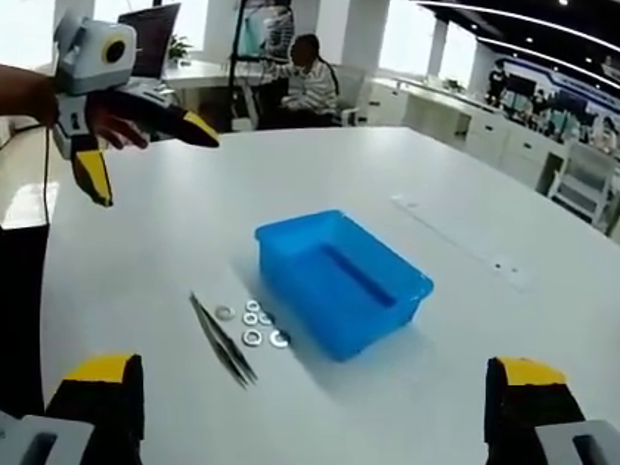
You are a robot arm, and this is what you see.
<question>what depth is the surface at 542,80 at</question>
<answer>Roughly 4364mm.</answer>
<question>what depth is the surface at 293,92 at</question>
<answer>Roughly 2134mm.</answer>
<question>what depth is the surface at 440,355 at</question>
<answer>Roughly 286mm.</answer>
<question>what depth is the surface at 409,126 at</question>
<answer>Roughly 3045mm.</answer>
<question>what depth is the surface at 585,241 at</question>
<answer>Roughly 572mm.</answer>
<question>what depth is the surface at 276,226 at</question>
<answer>Roughly 355mm.</answer>
